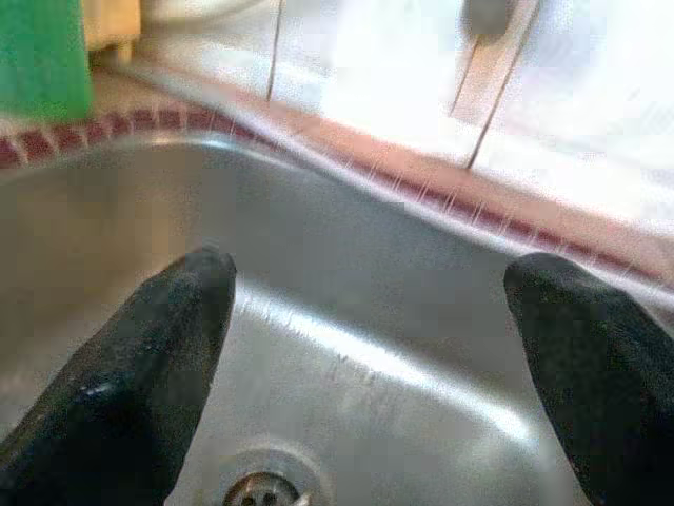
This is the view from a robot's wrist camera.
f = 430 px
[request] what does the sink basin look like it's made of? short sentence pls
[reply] It looks like it's made of stainless steel.
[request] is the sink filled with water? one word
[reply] No
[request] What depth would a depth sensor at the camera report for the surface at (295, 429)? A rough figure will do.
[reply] roughly 30 centimetres
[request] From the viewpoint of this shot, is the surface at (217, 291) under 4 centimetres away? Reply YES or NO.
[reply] NO
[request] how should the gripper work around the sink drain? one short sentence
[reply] Move slowly and keep the fingertips from catching in the drain holes.
